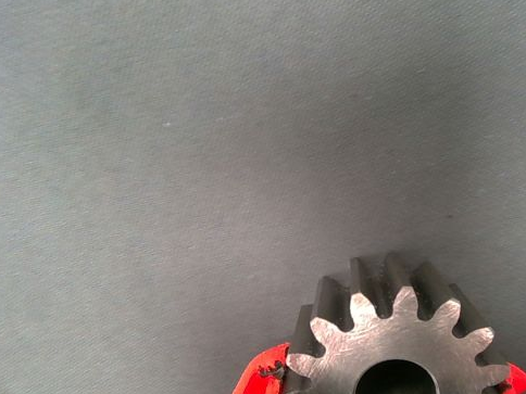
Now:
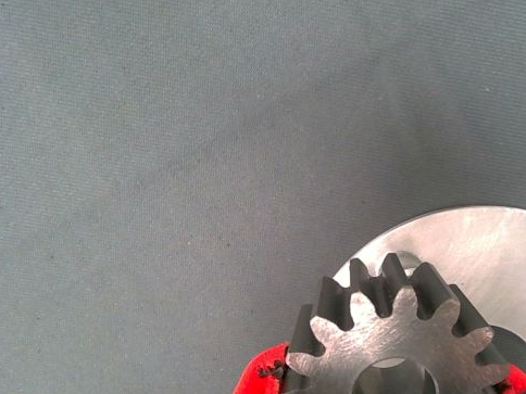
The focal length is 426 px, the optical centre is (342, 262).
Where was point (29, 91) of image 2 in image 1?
out of view
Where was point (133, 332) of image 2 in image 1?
out of view
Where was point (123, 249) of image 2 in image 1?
out of view
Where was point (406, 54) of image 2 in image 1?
out of view
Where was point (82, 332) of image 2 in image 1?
out of view
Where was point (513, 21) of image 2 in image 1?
out of view
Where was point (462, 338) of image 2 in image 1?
on the gripper
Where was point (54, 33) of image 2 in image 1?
out of view
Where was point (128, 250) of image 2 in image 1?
out of view
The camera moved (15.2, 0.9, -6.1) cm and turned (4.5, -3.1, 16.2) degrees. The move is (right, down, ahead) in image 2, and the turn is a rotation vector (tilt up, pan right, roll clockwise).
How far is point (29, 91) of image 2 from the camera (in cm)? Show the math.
Match in image 1: out of view, so can't triangulate
Depth ~ 14.6 cm
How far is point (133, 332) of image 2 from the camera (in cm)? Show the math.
Match in image 1: out of view, so can't triangulate
Depth ~ 16.3 cm
